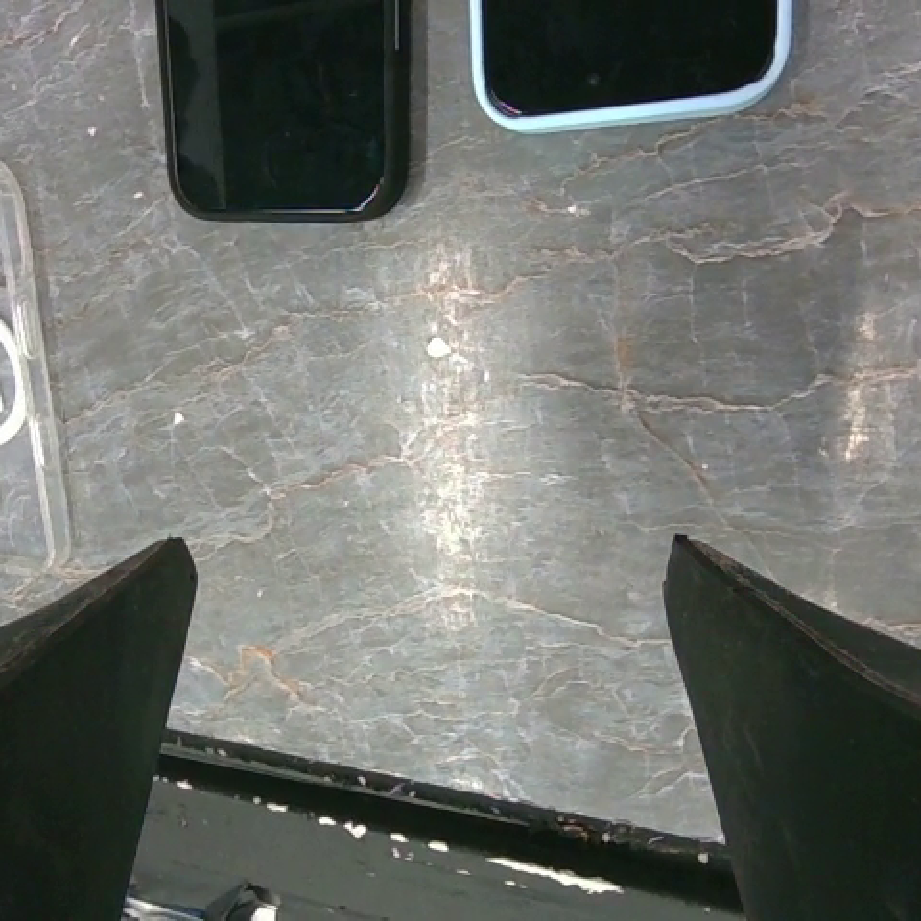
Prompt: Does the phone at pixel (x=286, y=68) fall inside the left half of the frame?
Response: yes

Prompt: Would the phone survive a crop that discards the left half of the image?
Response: no

